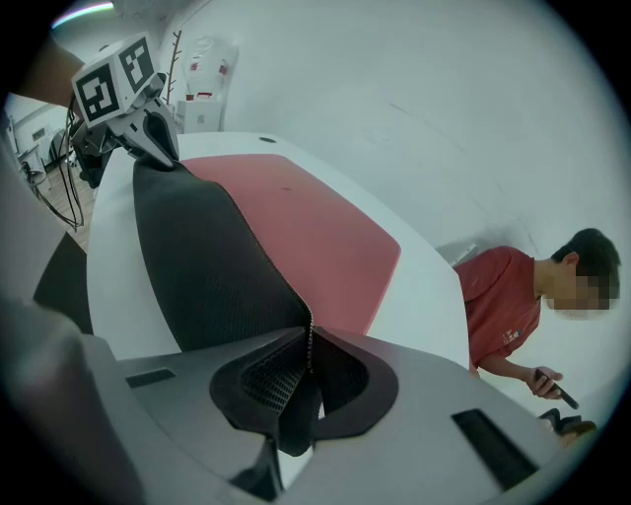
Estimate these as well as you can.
How far away does the surface at (309, 119) sit from the point where this was shot?
Answer: About 53.0 centimeters
How far away does the surface at (373, 306) sit from the point where this was shot?
Answer: About 15.5 centimeters
How far away does the surface at (393, 323) sit from the point where this was shot?
Answer: About 15.4 centimeters
How far away does the surface at (338, 239) sit from the point where this was shot?
Answer: About 20.9 centimeters
